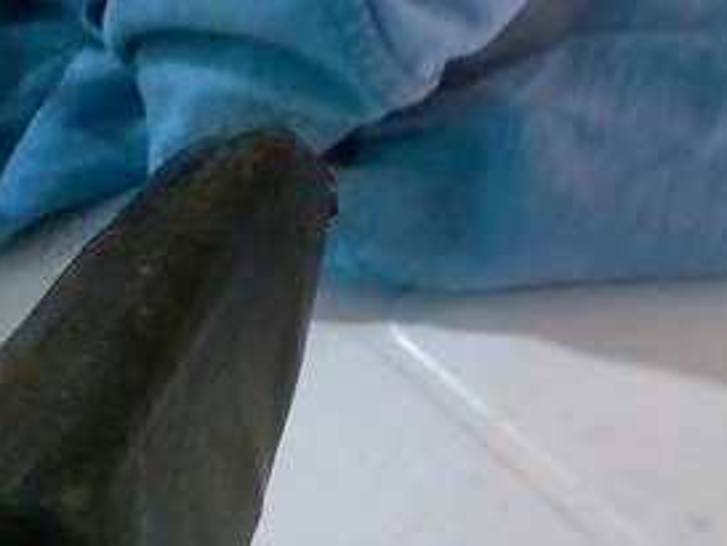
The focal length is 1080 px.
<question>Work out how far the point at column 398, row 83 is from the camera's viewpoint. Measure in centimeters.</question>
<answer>~17.7 centimeters</answer>
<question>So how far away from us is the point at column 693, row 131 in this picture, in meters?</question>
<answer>~0.188 meters</answer>
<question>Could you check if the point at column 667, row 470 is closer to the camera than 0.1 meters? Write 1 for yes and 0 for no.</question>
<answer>0</answer>
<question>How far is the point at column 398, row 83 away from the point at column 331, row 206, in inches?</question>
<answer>~3.0 inches</answer>
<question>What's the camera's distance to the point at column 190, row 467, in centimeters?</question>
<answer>~7.2 centimeters</answer>
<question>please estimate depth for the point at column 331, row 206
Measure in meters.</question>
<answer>~0.106 meters</answer>
